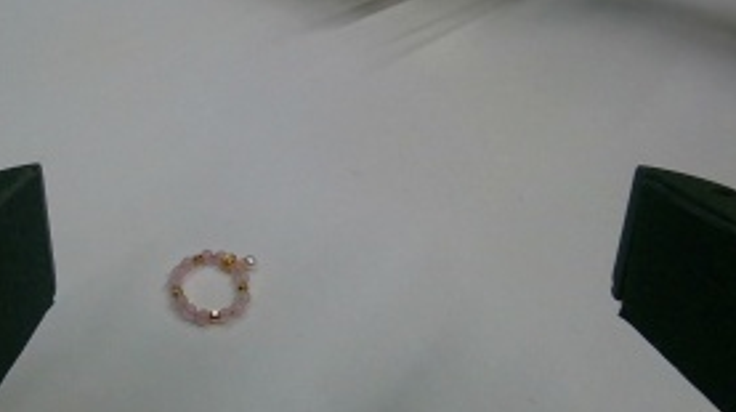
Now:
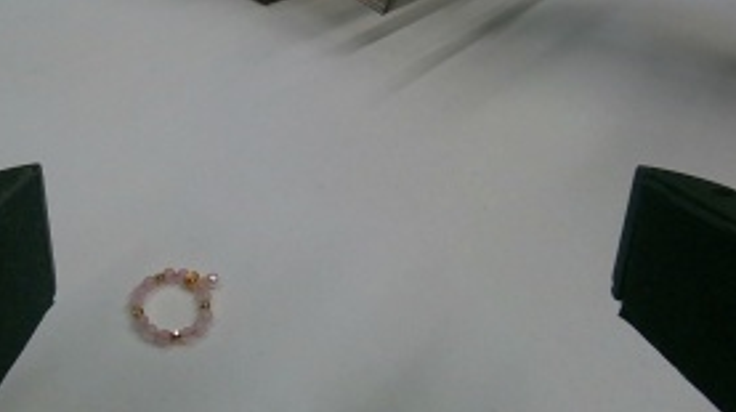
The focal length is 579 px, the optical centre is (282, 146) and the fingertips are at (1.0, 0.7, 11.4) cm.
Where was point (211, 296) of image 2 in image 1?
[249, 277]
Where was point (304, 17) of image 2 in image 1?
[337, 6]
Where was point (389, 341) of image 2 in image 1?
[417, 327]
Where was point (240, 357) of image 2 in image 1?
[277, 338]
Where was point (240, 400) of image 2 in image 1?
[277, 380]
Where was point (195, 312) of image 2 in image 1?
[233, 293]
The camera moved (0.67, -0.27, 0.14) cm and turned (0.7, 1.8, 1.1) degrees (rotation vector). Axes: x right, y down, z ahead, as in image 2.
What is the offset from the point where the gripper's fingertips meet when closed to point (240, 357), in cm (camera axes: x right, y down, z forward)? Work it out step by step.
In image 1: (277, 338)
Lens distortion: small
With the camera's turn undone = (277, 338) rotated by (-0.7, -1.8, -1.1) degrees = (263, 346)
Shift in x = 263 - 240 = 23 px
Pixels from centre = 263 - 282 = -19 px
Depth = (focal length × move right - pixels from centre × move ahead) / shift = (579 × 0.67 - (-19) × 0.14) / 23 = (387.93 - (-2.66)) / 23 = 390.59 / 23 = 17.0 cm
Right of the camera = (x - centre x) × depth / focal length = (240 - 282) × 17.0 / 579 = -1.2 cm
Down from the camera = (y - centre y) × depth / focal length = (357 - 146) × 17.0 / 579 = 6.2 cm
Offset = (right, down, depth) - fingertips = (-1.2, 6.2, 17.0) - (1.0, 0.7, 11.4) = (-2.2, 5.5, 5.6) cm
Between the fingers? no
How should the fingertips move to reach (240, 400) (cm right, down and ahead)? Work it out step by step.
In image 1: (277, 380)
Lens distortion: small
With the camera's turn undone = (277, 380) rotated by (-0.7, -1.8, -1.1) degrees = (263, 389)
Shift in x = 263 - 240 = 23 px
Pixels from centre = 263 - 282 = -19 px
Depth = (focal length × move right - pixels from centre × move ahead) / shift = (579 × 0.67 - (-19) × 0.14) / 23 = (387.93 - (-2.66)) / 23 = 390.59 / 23 = 17.0 cm
Right of the camera = (x - centre x) × depth / focal length = (240 - 282) × 17.0 / 579 = -1.2 cm
Down from the camera = (y - centre y) × depth / focal length = (400 - 146) × 17.0 / 579 = 7.5 cm
Offset = (right, down, depth) - fingertips = (-1.2, 7.5, 17.0) - (1.0, 0.7, 11.4) = (-2.2, 6.8, 5.6) cm
Between the fingers? no
